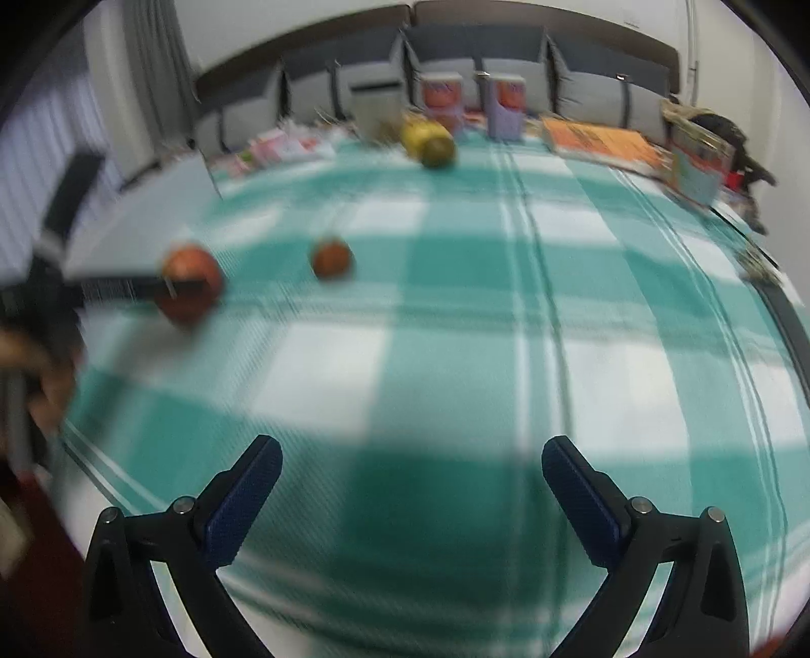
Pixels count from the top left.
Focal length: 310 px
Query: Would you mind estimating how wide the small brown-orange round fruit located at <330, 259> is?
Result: 1.2 in
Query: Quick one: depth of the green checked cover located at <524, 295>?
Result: 7.4 in
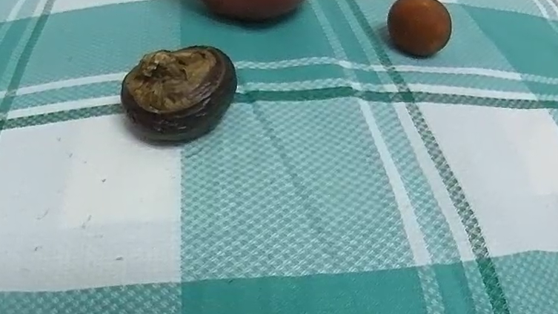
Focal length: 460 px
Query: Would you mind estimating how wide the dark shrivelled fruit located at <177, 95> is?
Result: 1.6 in
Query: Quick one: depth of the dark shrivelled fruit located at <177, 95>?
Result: 5.8 in
